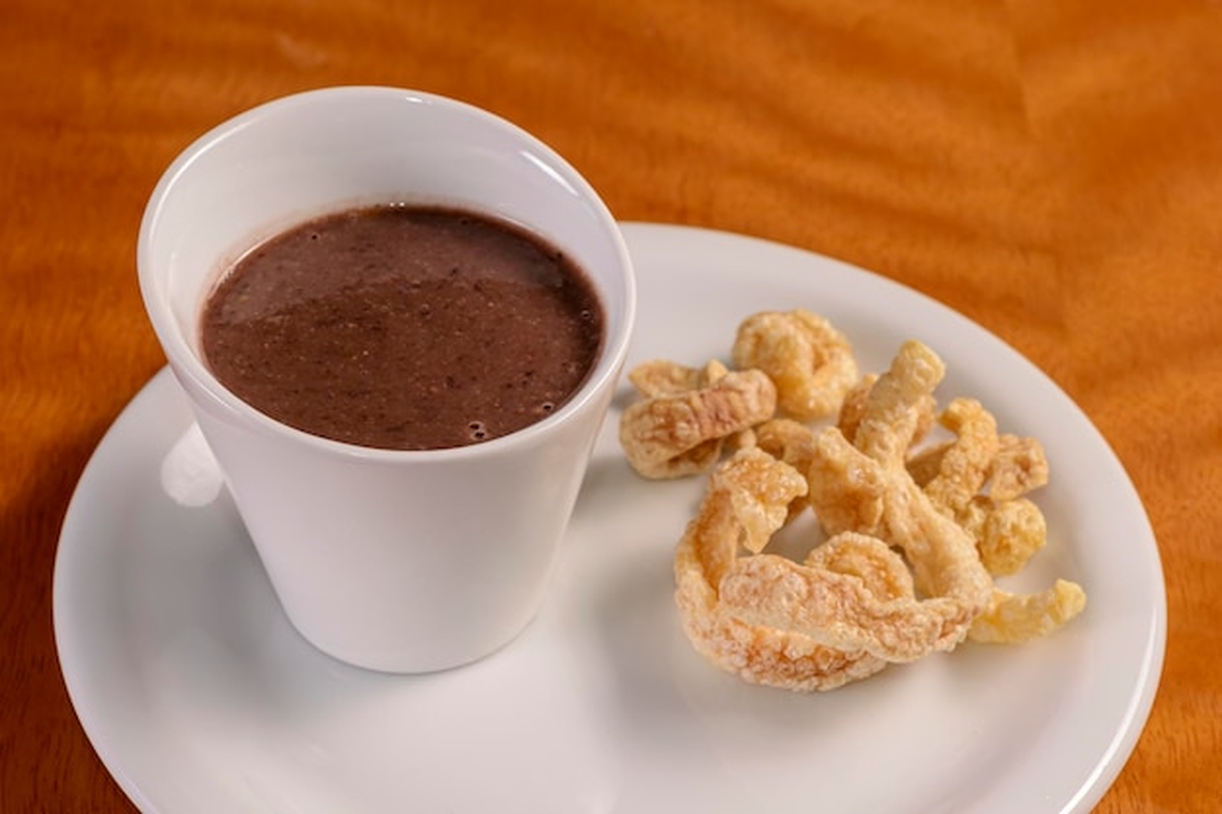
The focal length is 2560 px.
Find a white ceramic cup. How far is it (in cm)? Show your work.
Location: (360, 502)
Endpoints: (328, 88), (446, 666)
Size in pixels = √((446 − 328)² + (666 − 88)²) = 590 px
Physical size ≈ 9.8 cm
Distance from the camera = focal length × physical size ÷ size in pixels = 2560 × 9.8 ÷ 590 = 42.5 cm
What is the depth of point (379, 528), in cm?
40.1
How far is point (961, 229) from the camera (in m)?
0.557
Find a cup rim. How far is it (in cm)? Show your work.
Location: (352, 449)
Endpoints: (137, 250), (633, 325)
Size in pixels = √((633 − 137)² + (325 − 250)²) = 502 px
Physical size ≈ 7.9 cm
Distance from the camera = focal length × physical size ÷ size in pixels = 2560 × 7.9 ÷ 502 = 40.3 cm
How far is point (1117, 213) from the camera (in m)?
0.567
